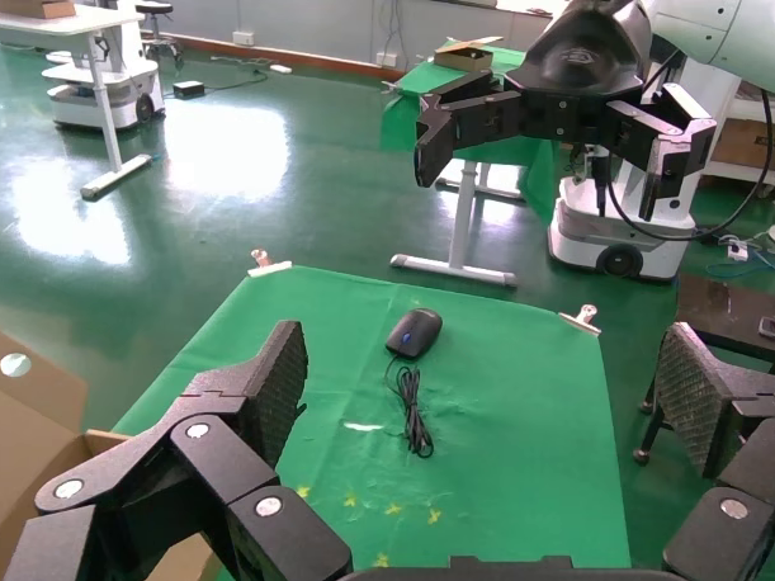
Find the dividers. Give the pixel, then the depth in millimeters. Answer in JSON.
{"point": null, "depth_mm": null}

